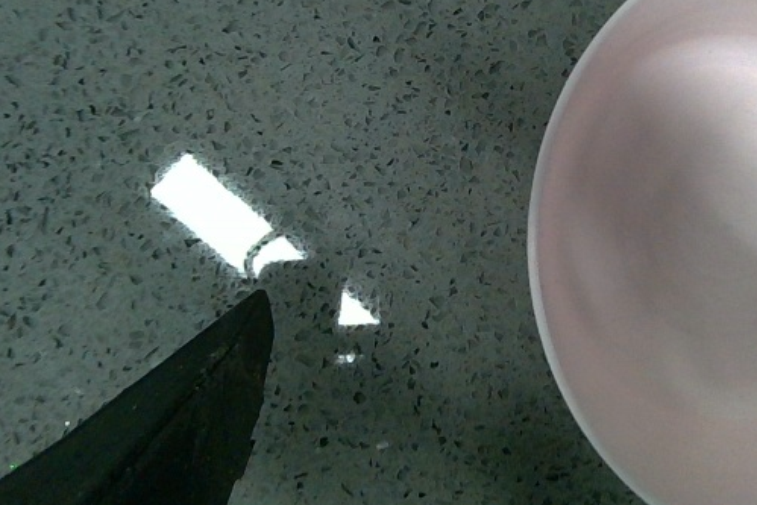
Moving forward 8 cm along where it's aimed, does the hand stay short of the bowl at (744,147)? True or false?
False.
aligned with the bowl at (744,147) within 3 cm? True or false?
False.
